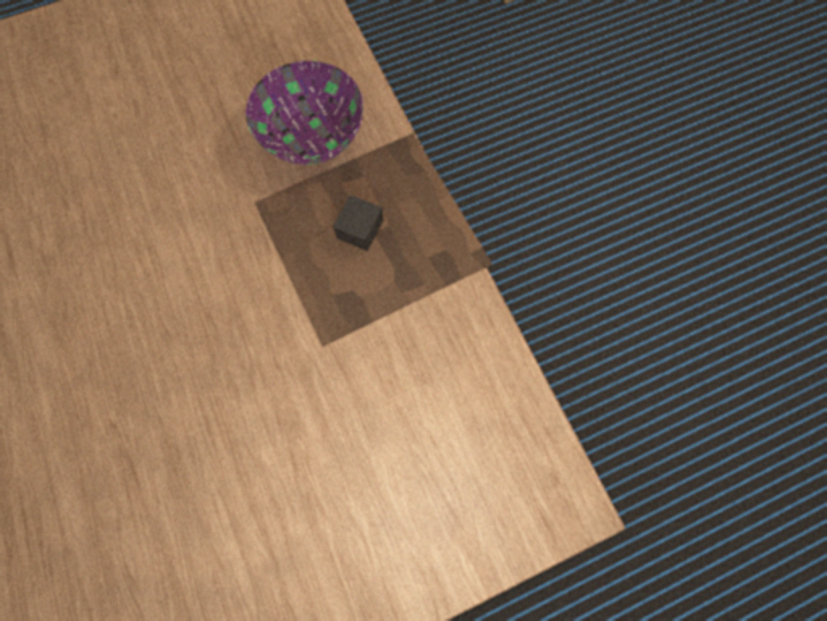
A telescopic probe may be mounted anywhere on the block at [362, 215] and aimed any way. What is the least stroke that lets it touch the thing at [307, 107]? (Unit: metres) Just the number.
0.072
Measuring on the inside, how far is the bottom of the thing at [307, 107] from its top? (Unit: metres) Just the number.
0.074
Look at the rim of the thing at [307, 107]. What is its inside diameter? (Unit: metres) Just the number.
0.197
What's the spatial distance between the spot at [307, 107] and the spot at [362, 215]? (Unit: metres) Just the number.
0.271
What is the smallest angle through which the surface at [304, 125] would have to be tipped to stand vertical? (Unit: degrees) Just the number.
90
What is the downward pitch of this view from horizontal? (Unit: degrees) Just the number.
72
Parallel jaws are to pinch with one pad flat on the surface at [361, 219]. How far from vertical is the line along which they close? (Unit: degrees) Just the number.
0
